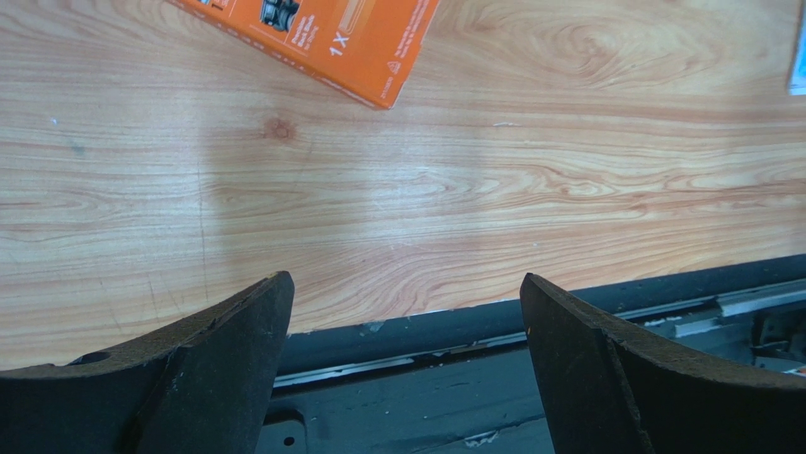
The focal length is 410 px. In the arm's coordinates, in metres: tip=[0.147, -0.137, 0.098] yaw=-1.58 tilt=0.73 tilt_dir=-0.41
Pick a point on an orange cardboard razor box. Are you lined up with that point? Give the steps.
Orange cardboard razor box: pixel (348, 40)
Going straight down, the gripper lands at: (354, 230)
Gap right in the picture ≈ -0.007 m
Gap up in the picture ≈ 0.096 m
Picture right, in the arm's axes = (cos(yaw), sin(yaw)) = (cos(-1.58), sin(-1.58)) = (-0.009, -1.000)
Picture up, in the arm's axes = (-sin(yaw), cos(yaw)) = (1.000, -0.009)
Move = gap right · picture right + gap up · picture up = -0.007 · (-0.009, -1.000) + 0.096 · (1.000, -0.009) = (0.096, 0.006) m
New position = tip + move = (0.147, -0.137) + (0.096, 0.006) = (0.243, -0.131) m
Length of the move = √(0.096² + 0.006²) = 0.096 m
Lined up (within 0.02 m)? 0.096 ≥ 0.02, so no
